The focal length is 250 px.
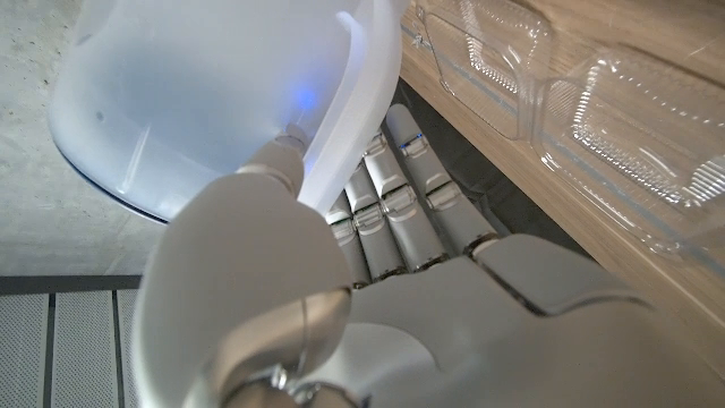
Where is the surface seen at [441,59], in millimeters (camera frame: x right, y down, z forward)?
(123, -204, 370)

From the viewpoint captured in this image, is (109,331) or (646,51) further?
(109,331)

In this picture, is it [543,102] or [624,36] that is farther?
[543,102]

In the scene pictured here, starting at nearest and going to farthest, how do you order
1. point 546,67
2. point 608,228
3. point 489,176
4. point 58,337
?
point 546,67 < point 608,228 < point 489,176 < point 58,337

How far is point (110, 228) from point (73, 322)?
380 millimetres

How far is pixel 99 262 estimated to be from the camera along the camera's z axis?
1.174 metres

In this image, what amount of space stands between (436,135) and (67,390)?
4.983 ft

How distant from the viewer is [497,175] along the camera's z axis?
1.866 ft

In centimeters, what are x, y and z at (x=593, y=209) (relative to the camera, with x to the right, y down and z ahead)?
(32.3, -0.2, 34.5)

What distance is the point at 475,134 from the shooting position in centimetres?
54.0

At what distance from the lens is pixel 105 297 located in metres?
1.185

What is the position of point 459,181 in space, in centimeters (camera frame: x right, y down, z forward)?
(24.9, -6.4, 61.3)

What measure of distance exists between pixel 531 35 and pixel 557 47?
26 mm

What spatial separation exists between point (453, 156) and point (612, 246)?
33.8 centimetres

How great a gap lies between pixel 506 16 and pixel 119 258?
1.668 meters

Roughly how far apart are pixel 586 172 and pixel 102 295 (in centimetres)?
175.7

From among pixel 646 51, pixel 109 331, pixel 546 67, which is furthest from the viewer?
pixel 109 331

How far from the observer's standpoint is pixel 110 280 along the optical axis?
1.245m

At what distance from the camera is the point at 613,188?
10.80 inches

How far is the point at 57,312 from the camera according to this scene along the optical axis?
40.86 inches

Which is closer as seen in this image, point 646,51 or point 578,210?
point 646,51

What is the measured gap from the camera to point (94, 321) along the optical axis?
3.622 ft

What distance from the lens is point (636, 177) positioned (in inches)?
9.24
